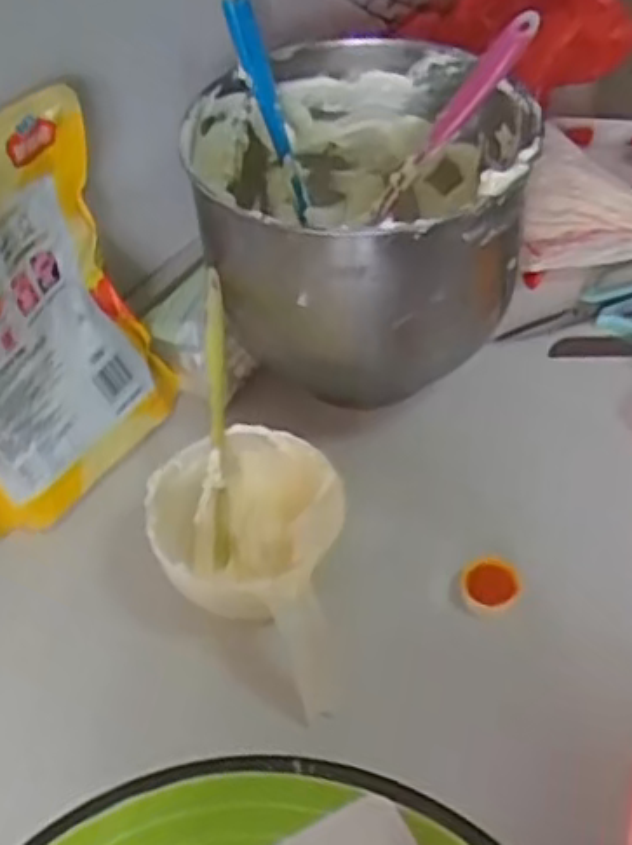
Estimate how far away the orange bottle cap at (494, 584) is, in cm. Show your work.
Edge pixels: (459, 583), (520, 583)
True span ≈ 3.7 cm
Span in the image = 520 - 459 = 61 px
Focal length ≈ 1010 px
Distance from the camera = focal length · true span / span in the image = 1010 · 3.7 / 61 = 61.3 cm
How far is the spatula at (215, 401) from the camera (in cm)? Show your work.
Edge pixels: (213, 269), (215, 567)
True span ≈ 18.8 cm
Span in the image = √((215 - 213)² + (567 - 269)²) = 298 px
Distance from the camera = focal length · true span / span in the image = 1010 · 18.8 / 298 = 63.7 cm
